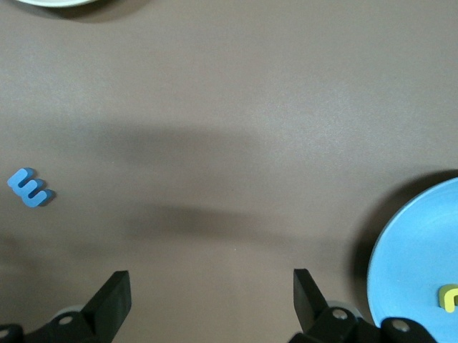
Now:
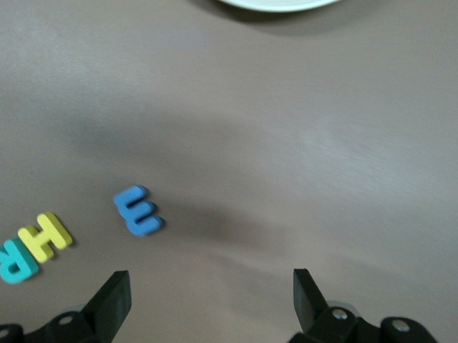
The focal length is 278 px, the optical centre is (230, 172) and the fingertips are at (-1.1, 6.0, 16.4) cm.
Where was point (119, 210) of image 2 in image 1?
[13, 190]
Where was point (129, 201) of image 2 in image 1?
[20, 182]
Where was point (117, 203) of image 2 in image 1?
[11, 184]
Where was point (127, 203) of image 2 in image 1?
[18, 183]
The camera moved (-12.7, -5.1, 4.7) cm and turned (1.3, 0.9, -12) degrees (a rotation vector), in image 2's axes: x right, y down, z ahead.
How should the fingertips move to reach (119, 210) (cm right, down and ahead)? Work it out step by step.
In image 1: (13, 190)
Lens distortion: small
Without the rotation = (13, 190) rotated by (-1.3, -0.9, 12) degrees = (6, 150)
Shift in x = 6 - 119 = -113 px
Pixels from centre = 6 - 230 = -224 px
Depth = (focal length × move right - pixels from centre × move ahead) / shift = (278 × (-12.7) - (-224) × 4.7) / (-113) = (-3530.6 - (-1052.8)) / (-113) = -2477.8 / (-113) = 21.9 cm
Right of the camera = (x - centre x) × depth / focal length = (119 - 230) × 21.9 / 278 = -8.7 cm
Down from the camera = (y - centre y) × depth / focal length = (210 - 172) × 21.9 / 278 = 3.0 cm
From the fingertips = (right, down, depth) - fingertips = (-8.7, 3.0, 21.9) - (-1.1, 6.0, 16.4) = (-7.6, -3.0, 5.5) cm
Is that point where the fingertips would close? no
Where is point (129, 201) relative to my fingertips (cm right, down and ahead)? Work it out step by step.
In image 1: (20, 182)
Lens distortion: small
Without the rotation = (20, 182) rotated by (-1.3, -0.9, 12) degrees = (15, 144)
Shift in x = 15 - 129 = -114 px
Pixels from centre = 15 - 230 = -215 px
Depth = (focal length × move right - pixels from centre × move ahead) / shift = (278 × (-12.7) - (-215) × 4.7) / (-114) = (-3530.6 - (-1010.5)) / (-114) = -2520.1 / (-114) = 22.1 cm
Right of the camera = (x - centre x) × depth / focal length = (129 - 230) × 22.1 / 278 = -8.0 cm
Down from the camera = (y - centre y) × depth / focal length = (201 - 172) × 22.1 / 278 = 2.3 cm
From the fingertips = (right, down, depth) - fingertips = (-8.0, 2.3, 22.1) - (-1.1, 6.0, 16.4) = (-6.9, -3.7, 5.7) cm
Is that point where the fingertips would close? no
